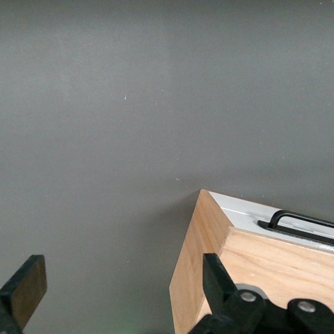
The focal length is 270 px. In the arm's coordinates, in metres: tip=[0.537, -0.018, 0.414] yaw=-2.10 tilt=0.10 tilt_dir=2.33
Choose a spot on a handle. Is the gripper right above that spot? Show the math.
Handle: pixel (314, 223)
Spot straight below the gripper: (142, 162)
Offset right in the image ≈ 0.280 m
Offset up in the image ≈ -0.076 m
Image right, in the arm's axes = (cos(yaw), sin(yaw)) = (cos(-2.10), sin(-2.10)) = (-0.505, -0.863)
Image up, in the arm's axes = (-sin(yaw), cos(yaw)) = (0.863, -0.505)
Move = offset right * image right + offset up * image up = 0.280 * (-0.505, -0.863) + (-0.076) * (0.863, -0.505) = (-0.207, -0.203) m
Goal = tip + move = (0.537, -0.018) + (-0.207, -0.203) = (0.330, -0.221) m
Distance to move = sqrt((-0.207)^2 + (-0.203)^2) = 0.290 m
Lined up (within 0.02 m)? 0.290 >= 0.02, so no
